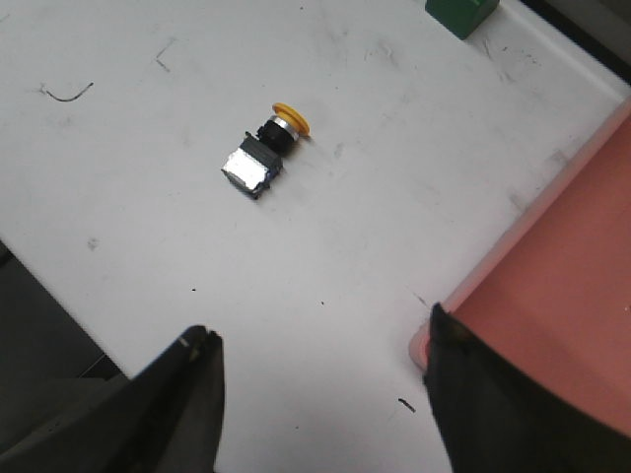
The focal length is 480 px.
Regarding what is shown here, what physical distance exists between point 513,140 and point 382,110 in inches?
4.62

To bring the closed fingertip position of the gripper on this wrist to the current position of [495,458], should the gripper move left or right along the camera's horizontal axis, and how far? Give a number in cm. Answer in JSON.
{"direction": "right", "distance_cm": 2.6}

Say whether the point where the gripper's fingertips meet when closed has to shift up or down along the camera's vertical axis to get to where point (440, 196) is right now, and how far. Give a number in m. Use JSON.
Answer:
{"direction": "up", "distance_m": 0.056}

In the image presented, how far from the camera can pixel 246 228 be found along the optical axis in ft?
1.362

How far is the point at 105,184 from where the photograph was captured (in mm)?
423

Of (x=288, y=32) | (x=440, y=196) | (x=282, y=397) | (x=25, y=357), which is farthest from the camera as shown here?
(x=25, y=357)

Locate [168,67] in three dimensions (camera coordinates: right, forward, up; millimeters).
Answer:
(-132, 447, 144)

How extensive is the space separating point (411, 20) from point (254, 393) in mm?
359

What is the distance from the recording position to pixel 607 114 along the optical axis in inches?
16.95

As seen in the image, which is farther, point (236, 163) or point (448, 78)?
point (448, 78)

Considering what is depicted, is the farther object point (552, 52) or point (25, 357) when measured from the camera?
point (25, 357)

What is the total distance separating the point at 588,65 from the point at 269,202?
311mm

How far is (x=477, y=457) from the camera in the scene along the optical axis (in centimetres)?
8.5

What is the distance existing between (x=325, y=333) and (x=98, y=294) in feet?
0.624

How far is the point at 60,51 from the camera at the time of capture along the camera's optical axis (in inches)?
17.70

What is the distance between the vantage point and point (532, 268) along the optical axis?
0.399m

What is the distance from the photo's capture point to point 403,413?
38.1 cm

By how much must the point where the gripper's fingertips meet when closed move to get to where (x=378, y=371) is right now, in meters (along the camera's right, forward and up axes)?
(0.049, 0.272, -0.085)

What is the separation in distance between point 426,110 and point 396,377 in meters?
0.232

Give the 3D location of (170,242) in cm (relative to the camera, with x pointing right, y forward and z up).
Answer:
(-12.1, 41.2, -1.5)

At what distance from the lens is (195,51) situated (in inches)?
17.75

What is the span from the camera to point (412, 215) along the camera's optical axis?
1.365 ft

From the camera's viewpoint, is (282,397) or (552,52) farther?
(552,52)

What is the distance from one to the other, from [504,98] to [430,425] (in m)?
0.287

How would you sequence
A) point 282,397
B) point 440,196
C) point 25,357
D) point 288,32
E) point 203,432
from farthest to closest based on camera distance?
point 25,357, point 288,32, point 440,196, point 282,397, point 203,432

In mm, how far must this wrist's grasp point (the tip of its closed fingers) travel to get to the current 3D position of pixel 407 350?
293

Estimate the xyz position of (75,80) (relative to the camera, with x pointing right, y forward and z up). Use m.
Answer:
(-0.215, 0.444, 0.131)
